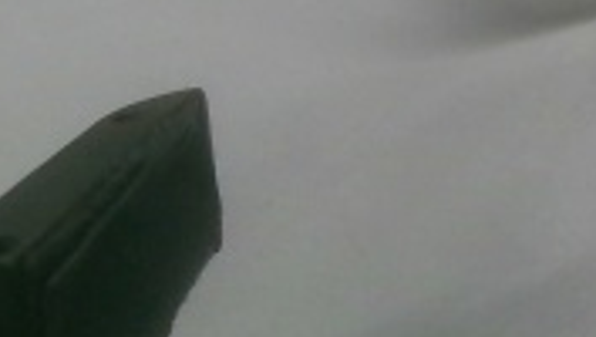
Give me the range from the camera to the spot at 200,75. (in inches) 7.5 in
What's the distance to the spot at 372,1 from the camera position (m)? 0.195 m
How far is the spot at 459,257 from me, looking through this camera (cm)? 15.4 cm
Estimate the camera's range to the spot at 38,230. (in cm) 7.0 cm
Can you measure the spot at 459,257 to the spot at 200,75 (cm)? 8.1 cm
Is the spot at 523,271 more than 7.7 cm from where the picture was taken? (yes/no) yes
